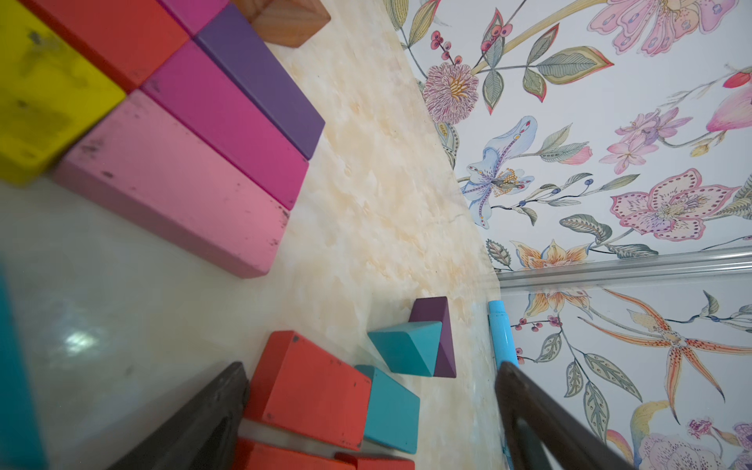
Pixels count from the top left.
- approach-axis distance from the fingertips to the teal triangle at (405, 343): 4.9 cm
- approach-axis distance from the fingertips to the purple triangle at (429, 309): 10.3 cm
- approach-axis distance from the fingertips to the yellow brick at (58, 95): 0.6 cm
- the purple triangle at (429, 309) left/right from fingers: 4.7 cm right
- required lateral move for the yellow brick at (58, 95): Left
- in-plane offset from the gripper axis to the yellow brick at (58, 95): 7.3 cm left and 8.6 cm up
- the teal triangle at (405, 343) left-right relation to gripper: Right
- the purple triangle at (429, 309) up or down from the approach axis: Down
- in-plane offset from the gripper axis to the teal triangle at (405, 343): 2.0 cm right and 4.0 cm down
